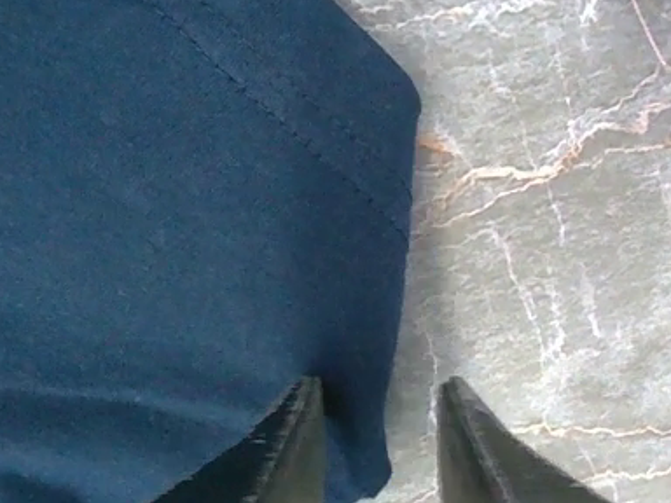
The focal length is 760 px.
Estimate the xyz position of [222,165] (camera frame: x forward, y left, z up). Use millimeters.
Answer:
(141, 20, 16)

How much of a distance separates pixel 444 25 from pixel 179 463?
9.9 cm

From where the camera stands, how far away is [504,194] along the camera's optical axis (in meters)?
0.15

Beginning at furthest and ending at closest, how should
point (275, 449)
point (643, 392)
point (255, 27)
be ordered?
1. point (643, 392)
2. point (255, 27)
3. point (275, 449)

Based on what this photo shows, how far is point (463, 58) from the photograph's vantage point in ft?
0.47

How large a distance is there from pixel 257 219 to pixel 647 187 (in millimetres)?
79

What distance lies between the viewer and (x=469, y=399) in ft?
0.41

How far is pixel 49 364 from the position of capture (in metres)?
0.14

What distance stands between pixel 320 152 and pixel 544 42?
0.05 metres

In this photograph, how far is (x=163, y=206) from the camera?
0.464 feet

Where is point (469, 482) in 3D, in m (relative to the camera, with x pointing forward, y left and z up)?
(0.095, -0.017, -0.030)

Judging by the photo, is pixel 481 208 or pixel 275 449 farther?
pixel 481 208

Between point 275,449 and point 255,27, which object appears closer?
point 275,449

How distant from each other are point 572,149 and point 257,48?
0.209 feet

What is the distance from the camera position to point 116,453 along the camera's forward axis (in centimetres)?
14.9

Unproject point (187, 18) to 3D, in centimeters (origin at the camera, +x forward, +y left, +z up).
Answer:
(13.4, 2.5, 4.0)

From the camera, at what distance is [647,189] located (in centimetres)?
15.3

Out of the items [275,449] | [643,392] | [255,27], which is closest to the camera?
[275,449]

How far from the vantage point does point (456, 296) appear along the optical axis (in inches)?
6.03

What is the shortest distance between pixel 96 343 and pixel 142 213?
0.087 ft

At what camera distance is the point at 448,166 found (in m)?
0.15

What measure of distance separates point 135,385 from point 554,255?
0.09 meters

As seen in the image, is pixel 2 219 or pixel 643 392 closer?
pixel 2 219
